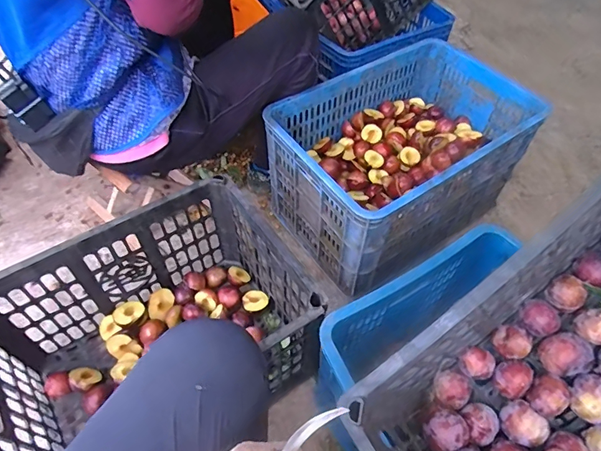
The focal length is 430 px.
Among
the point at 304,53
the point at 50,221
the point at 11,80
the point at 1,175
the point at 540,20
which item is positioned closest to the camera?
the point at 11,80

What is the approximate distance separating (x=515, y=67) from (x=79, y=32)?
4.885ft

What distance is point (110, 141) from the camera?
753mm

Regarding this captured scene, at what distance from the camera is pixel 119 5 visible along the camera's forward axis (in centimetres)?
64.3

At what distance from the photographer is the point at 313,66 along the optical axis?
89.2cm

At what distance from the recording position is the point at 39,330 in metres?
0.802

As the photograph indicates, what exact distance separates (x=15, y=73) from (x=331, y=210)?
0.609m

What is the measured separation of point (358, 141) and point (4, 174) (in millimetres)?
999

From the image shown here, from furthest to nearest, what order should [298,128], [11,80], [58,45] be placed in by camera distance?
[298,128] > [11,80] > [58,45]

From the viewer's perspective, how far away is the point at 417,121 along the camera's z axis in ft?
3.717

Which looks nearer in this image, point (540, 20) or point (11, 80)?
point (11, 80)

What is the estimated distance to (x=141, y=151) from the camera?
770mm

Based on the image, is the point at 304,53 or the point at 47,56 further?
the point at 304,53

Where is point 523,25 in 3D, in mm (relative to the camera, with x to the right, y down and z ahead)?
(907, -815, 1744)

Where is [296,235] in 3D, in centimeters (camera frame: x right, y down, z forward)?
(-0.9, 2.3, 102.0)

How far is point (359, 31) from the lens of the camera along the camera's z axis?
1.180 meters

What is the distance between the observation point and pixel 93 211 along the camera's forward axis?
1.131m

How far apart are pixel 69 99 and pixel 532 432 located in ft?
2.834

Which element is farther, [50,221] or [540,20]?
[540,20]

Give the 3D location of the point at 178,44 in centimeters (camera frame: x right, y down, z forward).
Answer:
(-22.5, -33.3, 78.9)

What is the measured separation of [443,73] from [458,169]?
432 millimetres

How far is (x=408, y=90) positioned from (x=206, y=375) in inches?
38.09

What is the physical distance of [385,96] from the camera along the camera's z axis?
1.114 metres
